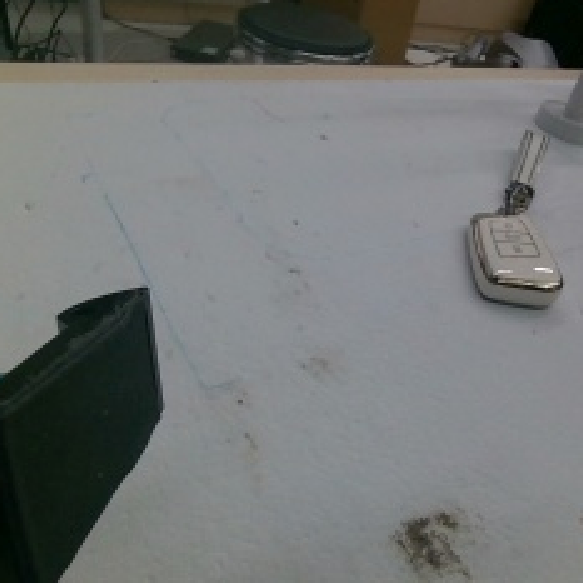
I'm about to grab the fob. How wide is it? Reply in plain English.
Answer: Side to side, the width of the fob is about 39 millimeters.
